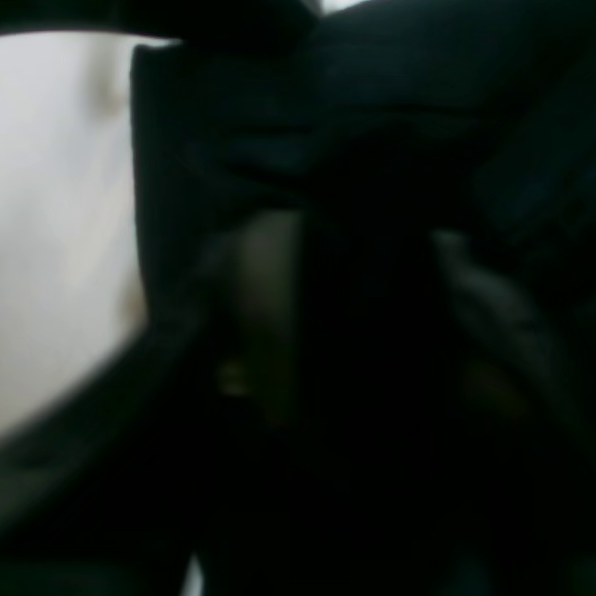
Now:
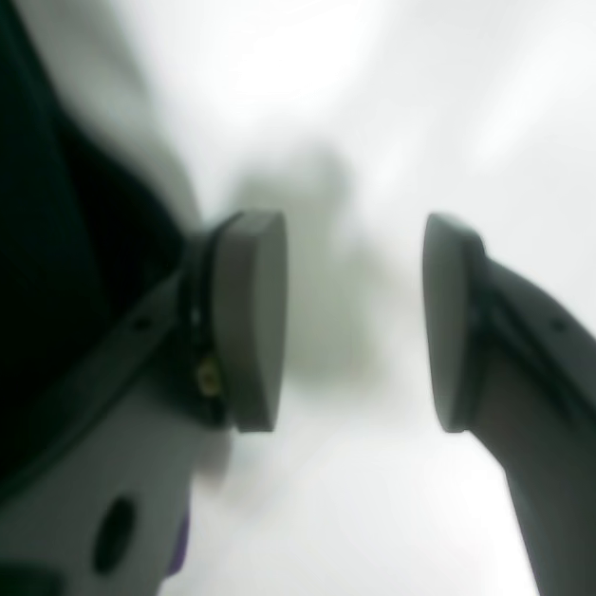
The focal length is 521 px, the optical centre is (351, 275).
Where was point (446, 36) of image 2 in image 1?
out of view
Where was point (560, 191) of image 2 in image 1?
out of view
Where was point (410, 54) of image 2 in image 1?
out of view
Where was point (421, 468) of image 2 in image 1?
out of view
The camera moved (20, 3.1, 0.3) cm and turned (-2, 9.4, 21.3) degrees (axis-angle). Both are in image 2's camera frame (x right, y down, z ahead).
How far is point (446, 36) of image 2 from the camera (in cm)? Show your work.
In image 1: out of view, so can't triangulate
Estimated depth ≈ 17.9 cm
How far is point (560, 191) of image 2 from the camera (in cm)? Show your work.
In image 1: out of view, so can't triangulate
Estimated depth ≈ 17.7 cm
